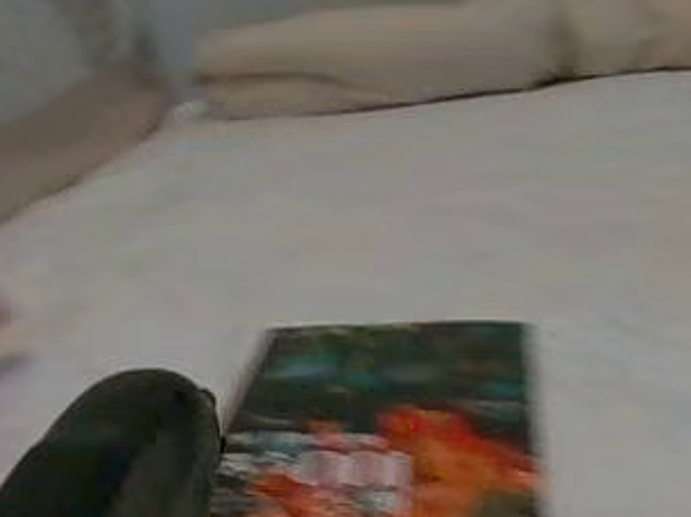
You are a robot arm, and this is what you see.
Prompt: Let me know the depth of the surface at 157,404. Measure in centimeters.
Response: Approx. 9.1 centimeters.

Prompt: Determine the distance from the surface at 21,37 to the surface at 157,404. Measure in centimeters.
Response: Approx. 109.8 centimeters.

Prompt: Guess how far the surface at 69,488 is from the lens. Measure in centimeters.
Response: Approx. 7.3 centimeters.

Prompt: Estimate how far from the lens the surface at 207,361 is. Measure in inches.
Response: Approx. 20.5 inches.

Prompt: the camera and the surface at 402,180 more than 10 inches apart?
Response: Yep.

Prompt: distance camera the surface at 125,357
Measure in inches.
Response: Approx. 21.4 inches.

